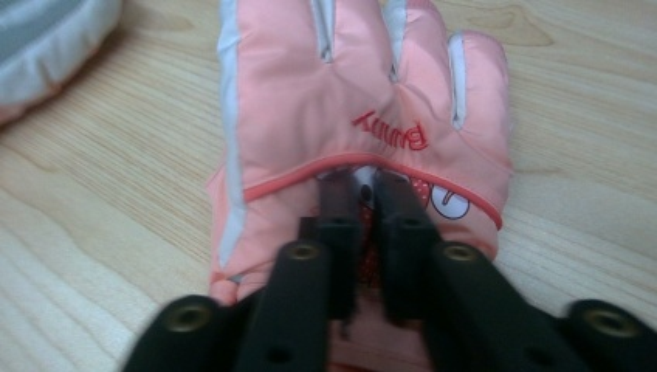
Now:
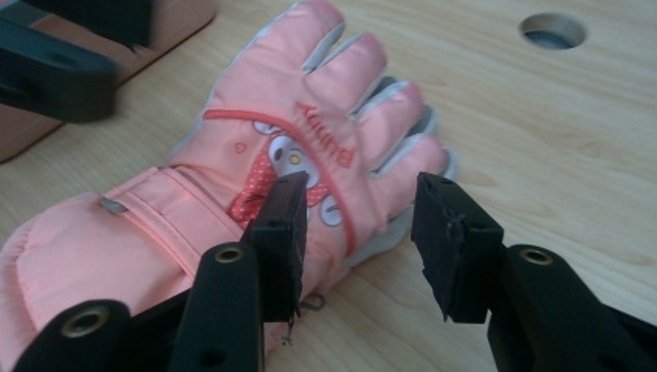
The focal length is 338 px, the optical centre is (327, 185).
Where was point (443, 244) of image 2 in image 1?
on the gripper
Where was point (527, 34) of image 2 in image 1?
out of view
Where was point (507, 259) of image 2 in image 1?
on the gripper
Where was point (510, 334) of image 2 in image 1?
on the gripper
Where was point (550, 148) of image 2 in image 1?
out of view
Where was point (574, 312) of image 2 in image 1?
on the gripper
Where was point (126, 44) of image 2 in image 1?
moved
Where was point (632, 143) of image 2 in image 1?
out of view
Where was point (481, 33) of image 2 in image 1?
out of view
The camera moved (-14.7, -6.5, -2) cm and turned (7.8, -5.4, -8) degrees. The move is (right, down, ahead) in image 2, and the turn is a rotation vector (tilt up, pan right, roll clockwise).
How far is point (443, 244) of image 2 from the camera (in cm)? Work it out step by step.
Same point in image 1: it moves with the camera, so can't triangulate
Depth by eye ≈ 8.1 cm
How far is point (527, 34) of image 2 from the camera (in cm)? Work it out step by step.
Same point in image 1: out of view, so can't triangulate
Depth by eye ≈ 28.1 cm
